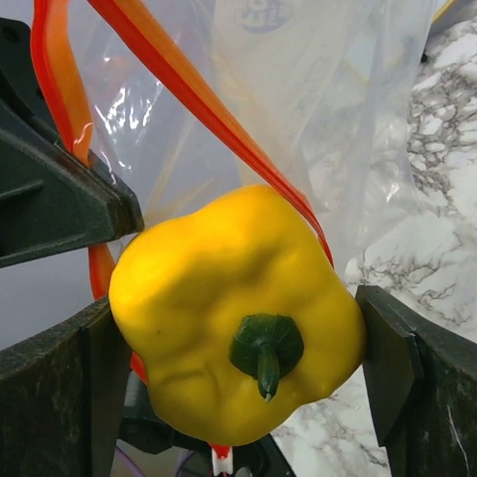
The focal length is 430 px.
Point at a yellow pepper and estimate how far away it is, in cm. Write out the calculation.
Position in the image: (238, 317)
Edge pixels: (171, 219), (290, 413)
Span in pixels = √((290 − 171)² + (413 − 219)²) = 228 px
Physical span ≈ 6.3 cm
Depth = focal length × physical span ÷ span in pixels = 430 × 6.3 ÷ 228 = 11.9 cm
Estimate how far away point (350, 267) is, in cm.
45.3
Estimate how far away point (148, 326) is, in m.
0.108
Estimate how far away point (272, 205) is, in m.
0.118
